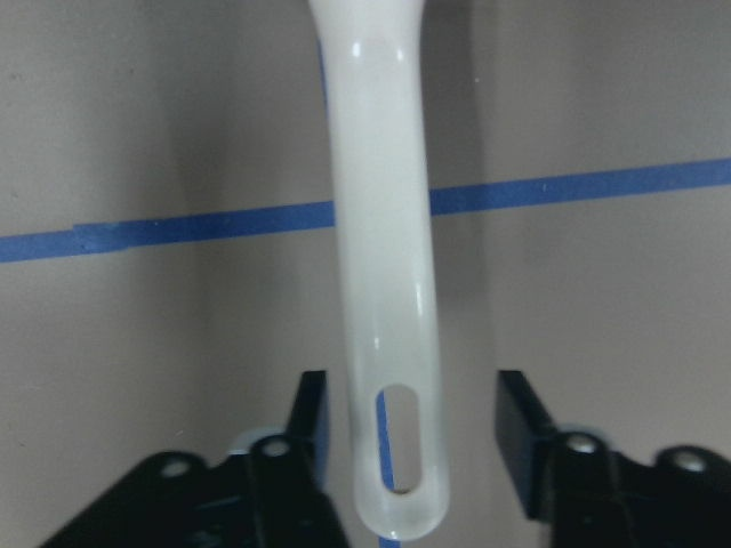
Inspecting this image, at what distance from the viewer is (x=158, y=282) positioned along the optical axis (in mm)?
205

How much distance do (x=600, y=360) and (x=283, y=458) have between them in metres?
0.159

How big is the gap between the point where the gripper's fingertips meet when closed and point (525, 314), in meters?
0.075

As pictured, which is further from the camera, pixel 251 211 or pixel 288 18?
pixel 251 211

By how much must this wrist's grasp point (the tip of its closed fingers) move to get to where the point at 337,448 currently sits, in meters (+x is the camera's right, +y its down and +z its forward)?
(-0.028, 0.038, 0.073)

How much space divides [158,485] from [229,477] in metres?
0.013

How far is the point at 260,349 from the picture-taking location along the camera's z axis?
21.5 centimetres

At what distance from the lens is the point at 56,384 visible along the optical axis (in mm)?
219

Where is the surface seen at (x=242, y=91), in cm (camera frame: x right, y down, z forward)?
(-4.5, -6.2, 18.2)

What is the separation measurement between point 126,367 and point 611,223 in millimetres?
199

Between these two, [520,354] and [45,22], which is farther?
[520,354]

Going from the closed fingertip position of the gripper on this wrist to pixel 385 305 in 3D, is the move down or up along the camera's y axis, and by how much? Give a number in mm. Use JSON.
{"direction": "up", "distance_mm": 31}

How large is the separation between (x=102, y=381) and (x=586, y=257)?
20.0 cm

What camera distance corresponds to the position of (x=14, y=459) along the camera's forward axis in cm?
23.1

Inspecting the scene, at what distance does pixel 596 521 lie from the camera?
8.0cm

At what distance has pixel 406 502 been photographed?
0.132 meters

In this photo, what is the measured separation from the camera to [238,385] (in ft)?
0.725

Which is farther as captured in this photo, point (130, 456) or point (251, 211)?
point (130, 456)

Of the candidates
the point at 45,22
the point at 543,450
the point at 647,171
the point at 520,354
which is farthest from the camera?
the point at 520,354

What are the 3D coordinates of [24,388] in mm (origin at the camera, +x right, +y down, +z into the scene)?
(-145, 48, 219)

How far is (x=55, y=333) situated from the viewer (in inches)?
8.31

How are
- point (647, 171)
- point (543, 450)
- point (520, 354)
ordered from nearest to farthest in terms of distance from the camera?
point (543, 450), point (647, 171), point (520, 354)

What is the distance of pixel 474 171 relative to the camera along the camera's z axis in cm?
19.3

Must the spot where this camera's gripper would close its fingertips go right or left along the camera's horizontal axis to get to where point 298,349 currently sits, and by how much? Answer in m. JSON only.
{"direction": "left", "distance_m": 0.042}

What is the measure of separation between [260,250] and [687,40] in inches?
6.53

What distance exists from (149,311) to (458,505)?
16.1 centimetres

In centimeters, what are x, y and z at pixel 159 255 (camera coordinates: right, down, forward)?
(-8.1, -0.7, 20.1)
